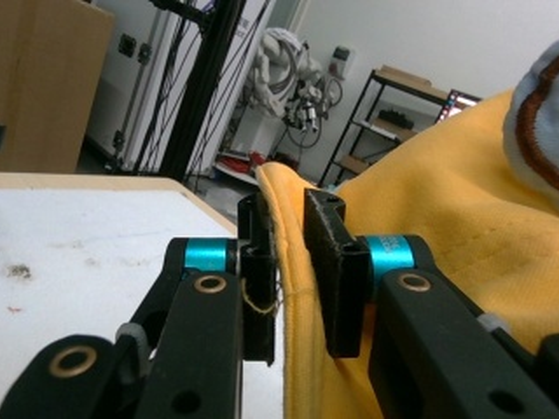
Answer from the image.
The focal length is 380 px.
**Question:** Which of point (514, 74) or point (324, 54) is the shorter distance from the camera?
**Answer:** Point (514, 74).

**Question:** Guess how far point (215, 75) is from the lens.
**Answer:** 1.44 metres.

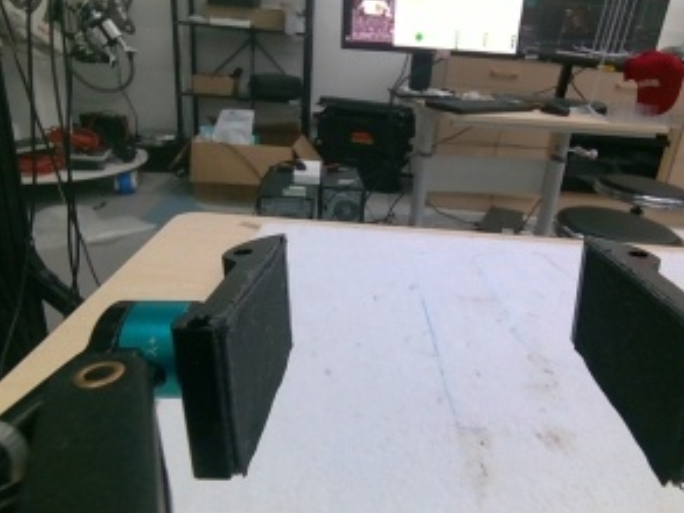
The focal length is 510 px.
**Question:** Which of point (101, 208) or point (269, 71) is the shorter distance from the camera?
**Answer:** Point (101, 208).

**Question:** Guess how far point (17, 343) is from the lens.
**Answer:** 1.07 metres.

